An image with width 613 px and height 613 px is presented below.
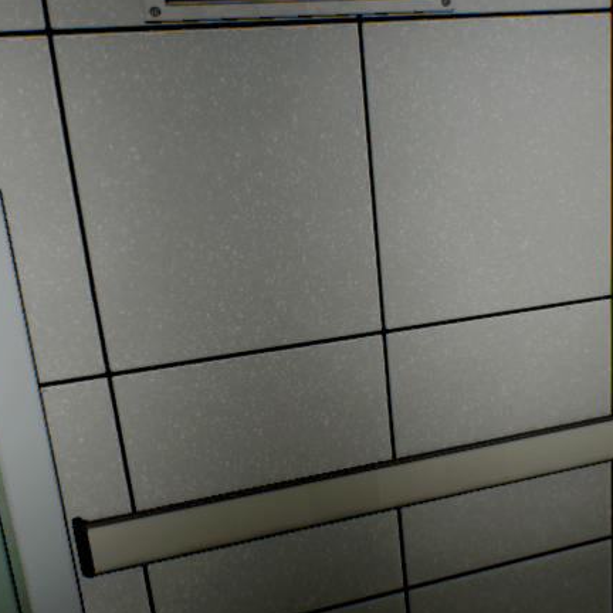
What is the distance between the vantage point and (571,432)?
1783 millimetres

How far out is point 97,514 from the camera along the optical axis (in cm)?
144

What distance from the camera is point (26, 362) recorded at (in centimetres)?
130

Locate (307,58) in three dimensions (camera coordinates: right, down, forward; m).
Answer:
(0.00, -0.77, 1.40)

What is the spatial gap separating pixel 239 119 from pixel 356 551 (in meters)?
1.55

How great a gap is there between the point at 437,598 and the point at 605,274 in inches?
54.6

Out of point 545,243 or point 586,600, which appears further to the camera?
point 586,600

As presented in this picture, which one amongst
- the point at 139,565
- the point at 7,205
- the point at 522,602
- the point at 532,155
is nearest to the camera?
the point at 7,205

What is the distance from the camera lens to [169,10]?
50.3 inches

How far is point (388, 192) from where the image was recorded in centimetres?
153

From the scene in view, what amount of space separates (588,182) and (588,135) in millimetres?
163

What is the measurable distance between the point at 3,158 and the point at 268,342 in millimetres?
953

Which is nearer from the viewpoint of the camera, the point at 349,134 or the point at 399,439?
the point at 349,134

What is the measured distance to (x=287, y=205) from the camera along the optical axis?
1452 millimetres

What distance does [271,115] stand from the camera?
140 centimetres

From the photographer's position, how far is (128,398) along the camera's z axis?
1411 mm

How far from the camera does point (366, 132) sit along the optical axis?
1.48m

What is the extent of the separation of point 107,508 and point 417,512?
110 cm

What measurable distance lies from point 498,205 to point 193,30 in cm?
115

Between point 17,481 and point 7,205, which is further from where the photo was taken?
point 17,481

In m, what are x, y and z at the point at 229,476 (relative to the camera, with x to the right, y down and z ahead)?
(-0.27, 0.57, 1.53)

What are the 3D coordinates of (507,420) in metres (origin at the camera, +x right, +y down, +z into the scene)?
(0.75, 0.43, 1.77)

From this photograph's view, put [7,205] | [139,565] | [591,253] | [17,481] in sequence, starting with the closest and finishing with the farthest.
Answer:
[7,205]
[17,481]
[139,565]
[591,253]
